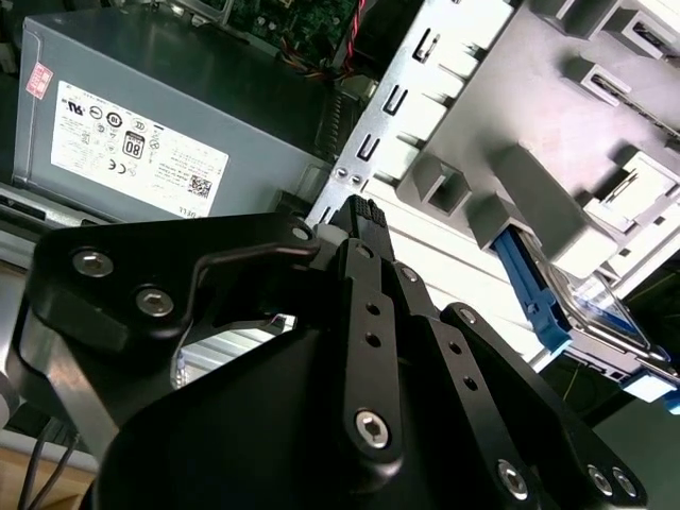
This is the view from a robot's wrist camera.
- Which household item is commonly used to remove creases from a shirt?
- A clothes iron.
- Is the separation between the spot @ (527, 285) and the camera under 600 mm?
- yes
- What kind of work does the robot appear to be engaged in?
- Assembling or disassembling a desktop computer.
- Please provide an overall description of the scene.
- A black multi-fingered gripper reaches over what appears to be an open computer case. A grey metal box with a white printed label lies on the left, and a grey fixture with raised blocks lies on the right. Parts with blue pieces, a green circuit board and some thin cables are also visible.
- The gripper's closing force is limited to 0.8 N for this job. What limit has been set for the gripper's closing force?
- 0.8 N.
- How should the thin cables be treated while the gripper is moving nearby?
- Avoid snagging or pulling them.
